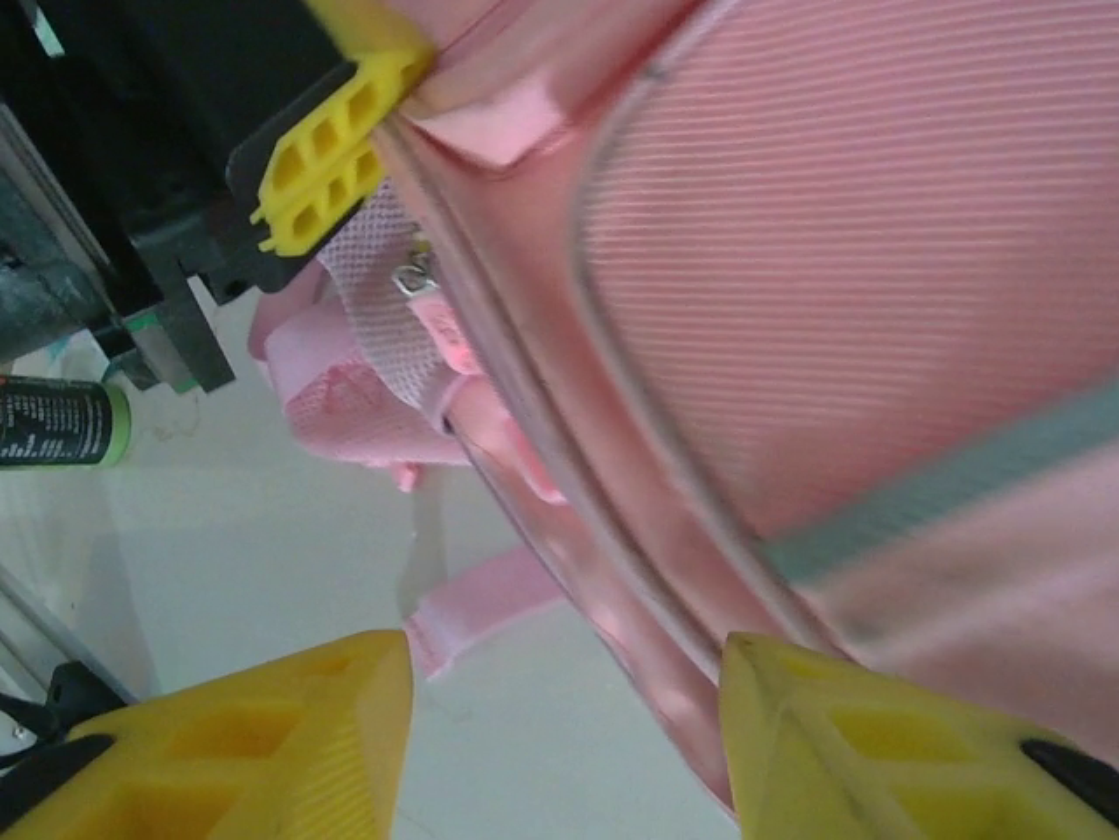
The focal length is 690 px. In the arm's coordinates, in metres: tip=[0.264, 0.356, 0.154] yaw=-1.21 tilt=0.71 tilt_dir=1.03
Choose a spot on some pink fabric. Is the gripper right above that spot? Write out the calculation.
Pink fabric: at (511, 587)
Going straight down, the gripper lands at: (689, 600)
Offset right in the picture ~ -0.095 m
Offset up in the picture ~ -0.017 m
Picture right, in the arm's axes = (cos(yaw), sin(yaw)) = (cos(-1.21), sin(-1.21)) = (0.353, -0.936)
Picture up, in the arm's axes = (-sin(yaw), cos(yaw)) = (0.936, 0.353)
Move = offset right * picture right + offset up * picture up = -0.095 * (0.353, -0.936) + (-0.017) * (0.936, 0.353) = (-0.049, 0.083) m
Goal = tip + move = (0.264, 0.356) + (-0.049, 0.083) = (0.215, 0.439) m
Distance to move = sqrt((-0.049)**2 + 0.083**2) = 0.096 m
Lined up (within 0.02 m)? 0.096 >= 0.02, so no
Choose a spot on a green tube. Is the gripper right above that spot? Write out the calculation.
Green tube: at (56, 420)
Going straight down, the gripper lands at: (689, 600)
Offset right in the picture ~ -0.352 m
Offset up in the picture ~ 0.050 m
Picture right, in the arm's axes = (cos(yaw), sin(yaw)) = (cos(-1.21), sin(-1.21)) = (0.353, -0.936)
Picture up, in the arm's axes = (-sin(yaw), cos(yaw)) = (0.936, 0.353)
Move = offset right * picture right + offset up * picture up = -0.352 * (0.353, -0.936) + 0.050 * (0.936, 0.353) = (-0.077, 0.347) m
Goal = tip + move = (0.264, 0.356) + (-0.077, 0.347) = (0.187, 0.703) m
Distance to move = sqrt((-0.077)**2 + 0.347**2) = 0.355 m
Lined up (within 0.02 m)? 0.355 >= 0.02, so no
